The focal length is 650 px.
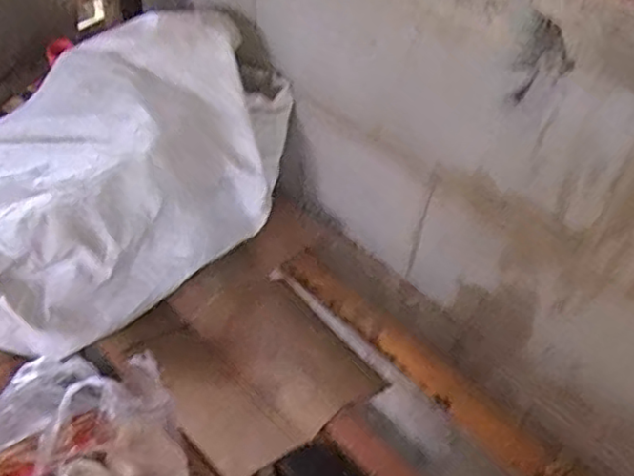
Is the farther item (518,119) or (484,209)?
(484,209)

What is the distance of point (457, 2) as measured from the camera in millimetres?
783

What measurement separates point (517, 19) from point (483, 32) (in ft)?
0.139

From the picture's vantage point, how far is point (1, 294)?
77.7 centimetres

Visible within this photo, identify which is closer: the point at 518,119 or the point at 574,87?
the point at 574,87

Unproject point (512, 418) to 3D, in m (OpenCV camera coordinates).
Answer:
(0.269, 0.256, 0.948)

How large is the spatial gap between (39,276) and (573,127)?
2.072 feet

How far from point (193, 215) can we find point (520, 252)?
16.80 inches

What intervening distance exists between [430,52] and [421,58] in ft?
0.051

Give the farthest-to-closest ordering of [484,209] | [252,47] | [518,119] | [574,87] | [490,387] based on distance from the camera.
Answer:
[252,47] > [490,387] > [484,209] > [518,119] > [574,87]

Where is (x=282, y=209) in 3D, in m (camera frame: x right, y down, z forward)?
(-0.060, -0.045, 1.087)

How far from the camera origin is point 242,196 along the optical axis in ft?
3.128

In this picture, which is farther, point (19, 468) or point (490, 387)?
point (490, 387)

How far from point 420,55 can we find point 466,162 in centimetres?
14.4

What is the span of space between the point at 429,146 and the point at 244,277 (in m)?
0.313

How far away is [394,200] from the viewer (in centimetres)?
99.6

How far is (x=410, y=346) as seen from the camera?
93.1cm

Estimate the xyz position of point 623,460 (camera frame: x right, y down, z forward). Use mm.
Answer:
(379, 283, 866)

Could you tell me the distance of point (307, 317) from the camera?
941mm

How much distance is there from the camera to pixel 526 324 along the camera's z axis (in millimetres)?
890

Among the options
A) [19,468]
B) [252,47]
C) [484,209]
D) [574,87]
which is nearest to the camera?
[19,468]

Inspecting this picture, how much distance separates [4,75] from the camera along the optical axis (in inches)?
46.36

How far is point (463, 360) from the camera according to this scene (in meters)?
0.990
